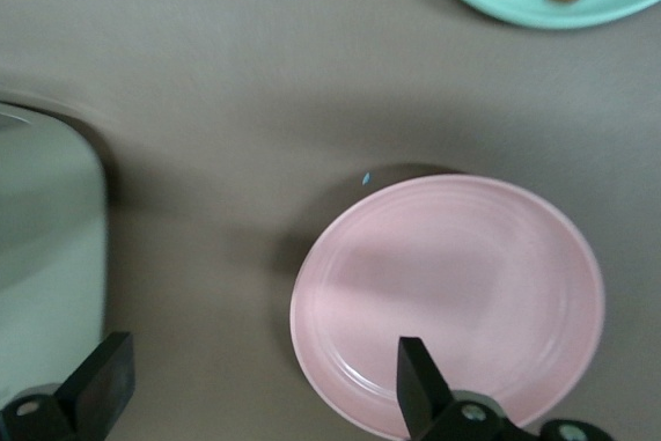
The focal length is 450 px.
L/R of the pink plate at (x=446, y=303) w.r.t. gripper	right
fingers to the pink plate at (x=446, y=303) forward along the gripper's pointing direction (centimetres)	15.0
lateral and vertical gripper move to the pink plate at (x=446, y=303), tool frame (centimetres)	right: 11.7; down: 3.0
